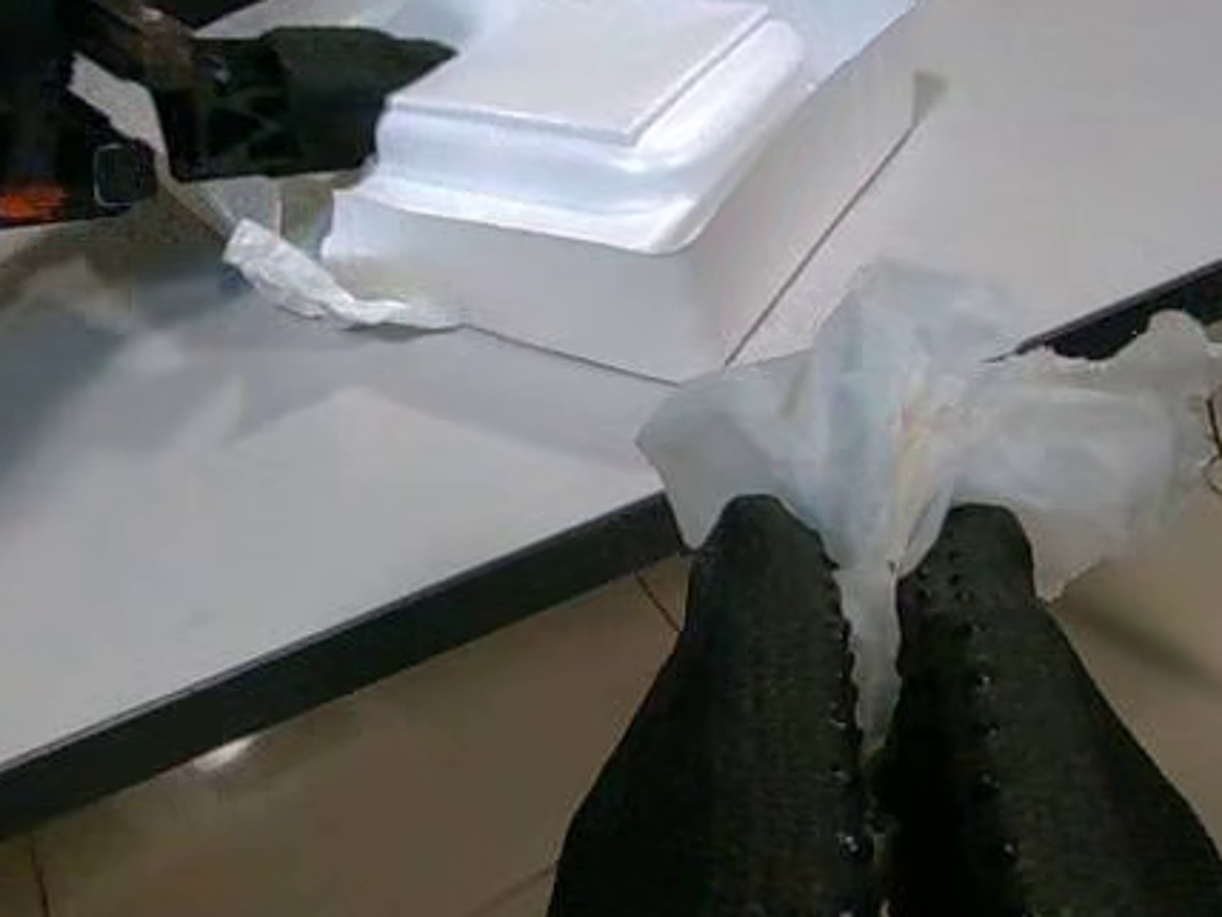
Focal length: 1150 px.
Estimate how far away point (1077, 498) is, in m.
0.091
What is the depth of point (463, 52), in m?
0.262
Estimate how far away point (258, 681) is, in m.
0.187
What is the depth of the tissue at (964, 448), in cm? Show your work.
True span ≈ 3.0 cm
Endpoints: (846, 297), (1069, 583)
Span in the image = √((1069 - 846)² + (583 - 297)²) = 363 px
Distance = focal length · true span / span in the image = 1150 · 3.0 / 363 = 9.5 cm
